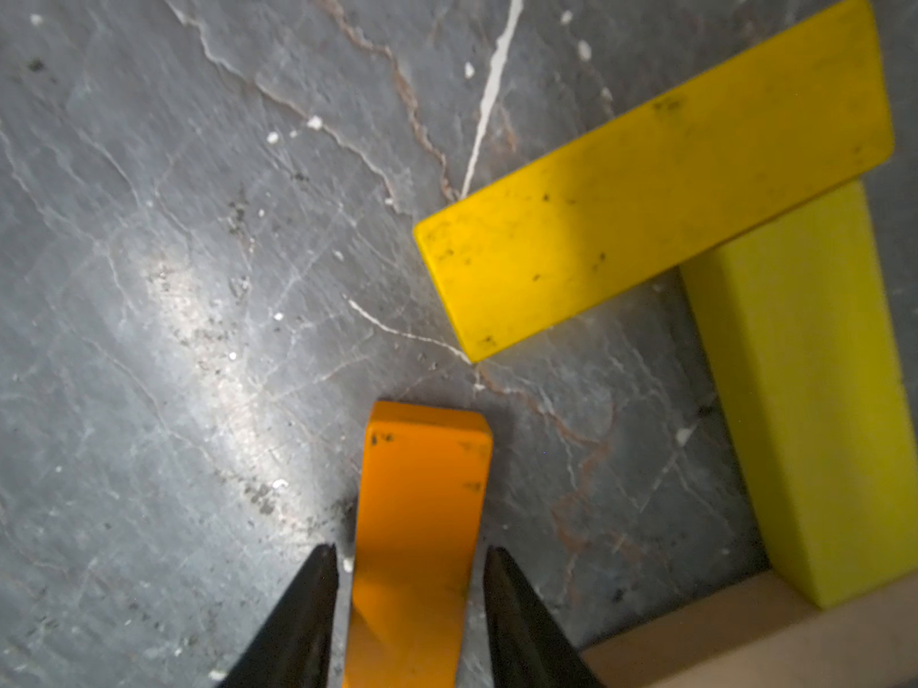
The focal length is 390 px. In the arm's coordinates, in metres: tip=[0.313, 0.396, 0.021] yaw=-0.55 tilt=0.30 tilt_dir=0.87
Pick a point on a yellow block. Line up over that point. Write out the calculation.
Yellow block: at (653, 179)
Where the gripper would land: (418, 564)
Offset right in the image ≈ 0.043 m
Offset up in the image ≈ 0.083 m
Image right, in the arm's axes = (cos(yaw), sin(yaw)) = (cos(-0.55), sin(-0.55)) = (0.853, -0.523)
Image up, in the arm's axes = (-sin(yaw), cos(yaw)) = (0.523, 0.853)
Move = offset right × image right + offset up × image up = 0.043 × (0.853, -0.523) + 0.083 × (0.523, 0.853) = (0.080, 0.048) m
New position = tip + move = (0.313, 0.396) + (0.080, 0.048) = (0.393, 0.444) m
Length of the move = √(0.080² + 0.048²) = 0.093 m
Lined up to begin with (within 0.02 m)? 0.093 ≥ 0.02, so no
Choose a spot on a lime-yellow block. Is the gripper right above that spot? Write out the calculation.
Lime-yellow block: at (804, 388)
Where the gripper would land: (418, 564)
Offset right in the image ≈ 0.082 m
Offset up in the image ≈ 0.044 m
Image right, in the arm's axes = (cos(yaw), sin(yaw)) = (cos(-0.55), sin(-0.55)) = (0.853, -0.523)
Image up, in the arm's axes = (-sin(yaw), cos(yaw)) = (0.523, 0.853)
Move = offset right × image right + offset up × image up = 0.082 × (0.853, -0.523) + 0.044 × (0.523, 0.853) = (0.093, -0.005) m
New position = tip + move = (0.313, 0.396) + (0.093, -0.005) = (0.406, 0.391) m
Length of the move = √(0.093² + (-0.005)²) = 0.093 m
Lined up (within 0.02 m)? 0.093 ≥ 0.02, so no
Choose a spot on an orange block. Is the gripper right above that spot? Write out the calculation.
Orange block: at (422, 489)
Where the gripper would land: (418, 564)
Offset right in the image ≈ 0.001 m
Offset up in the image ≈ 0.024 m
Image right, in the arm's axes = (cos(yaw), sin(yaw)) = (cos(-0.55), sin(-0.55)) = (0.853, -0.523)
Image up, in the arm's axes = (-sin(yaw), cos(yaw)) = (0.523, 0.853)
Move = offset right × image right + offset up × image up = 0.001 × (0.853, -0.523) + 0.024 × (0.523, 0.853) = (0.013, 0.020) m
New position = tip + move = (0.313, 0.396) + (0.013, 0.020) = (0.326, 0.416) m
Length of the move = √(0.013² + 0.020²) = 0.024 m
Lined up (within 0.02 m)? 0.024 ≥ 0.02, so no
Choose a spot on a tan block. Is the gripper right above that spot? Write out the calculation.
Tan block: at (779, 630)
Where the gripper would land: (418, 564)
Offset right in the image ≈ 0.087 m
Offset up in the image ≈ -0.012 m
Image right, in the arm's axes = (cos(yaw), sin(yaw)) = (cos(-0.55), sin(-0.55)) = (0.853, -0.523)
Image up, in the arm's axes = (-sin(yaw), cos(yaw)) = (0.523, 0.853)
Move = offset right × image right + offset up × image up = 0.087 × (0.853, -0.523) + (-0.012) × (0.523, 0.853) = (0.068, -0.056) m
New position = tip + move = (0.313, 0.396) + (0.068, -0.056) = (0.381, 0.340) m
Length of the move = √(0.068² + (-0.056)²) = 0.088 m
Lined up (within 0.02 m)? 0.088 ≥ 0.02, so no
